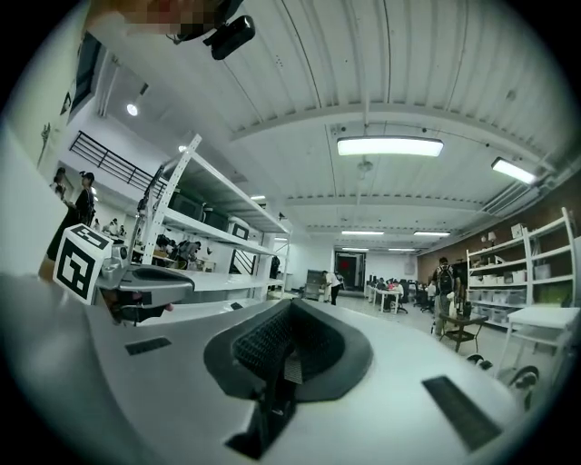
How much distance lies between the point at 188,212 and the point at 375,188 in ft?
9.593

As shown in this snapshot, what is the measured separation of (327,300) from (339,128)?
17.619 feet

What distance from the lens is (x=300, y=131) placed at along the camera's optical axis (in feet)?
5.042

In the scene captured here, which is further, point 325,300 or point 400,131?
point 325,300

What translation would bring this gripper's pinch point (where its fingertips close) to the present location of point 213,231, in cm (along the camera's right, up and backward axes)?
(-58.5, 5.5, -85.4)

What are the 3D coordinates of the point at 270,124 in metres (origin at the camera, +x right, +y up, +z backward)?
(-0.258, 1.262, -1.378)

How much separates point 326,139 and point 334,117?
0.497 m

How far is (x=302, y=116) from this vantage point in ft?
4.027

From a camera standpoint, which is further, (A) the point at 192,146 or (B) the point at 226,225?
(B) the point at 226,225

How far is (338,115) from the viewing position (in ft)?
3.559

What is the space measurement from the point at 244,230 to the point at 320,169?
1608 mm

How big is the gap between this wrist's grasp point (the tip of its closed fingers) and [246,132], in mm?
2028

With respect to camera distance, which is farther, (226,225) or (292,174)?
(292,174)

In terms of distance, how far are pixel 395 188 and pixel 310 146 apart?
182.9cm

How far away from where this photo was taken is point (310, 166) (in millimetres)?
2181

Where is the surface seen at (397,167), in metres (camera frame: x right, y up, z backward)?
(1.663, 1.009, -1.742)

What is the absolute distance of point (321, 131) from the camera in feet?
4.890

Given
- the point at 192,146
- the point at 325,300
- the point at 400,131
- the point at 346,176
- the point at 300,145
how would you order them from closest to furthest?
the point at 192,146
the point at 400,131
the point at 300,145
the point at 346,176
the point at 325,300

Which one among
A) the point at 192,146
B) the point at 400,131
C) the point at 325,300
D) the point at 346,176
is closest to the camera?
the point at 192,146

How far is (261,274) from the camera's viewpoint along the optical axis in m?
2.437

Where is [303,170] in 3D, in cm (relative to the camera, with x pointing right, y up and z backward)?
(20.7, 107.3, -228.7)

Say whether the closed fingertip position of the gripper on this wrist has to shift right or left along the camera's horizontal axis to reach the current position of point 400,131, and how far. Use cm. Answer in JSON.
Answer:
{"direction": "right", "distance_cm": 131.2}

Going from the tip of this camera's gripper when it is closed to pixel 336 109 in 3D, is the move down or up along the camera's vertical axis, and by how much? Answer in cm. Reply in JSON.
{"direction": "up", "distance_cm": 131.0}

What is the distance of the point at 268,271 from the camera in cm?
258.1

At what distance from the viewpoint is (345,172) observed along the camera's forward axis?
2145mm

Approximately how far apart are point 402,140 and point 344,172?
1.177 meters

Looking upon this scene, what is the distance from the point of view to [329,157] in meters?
1.906
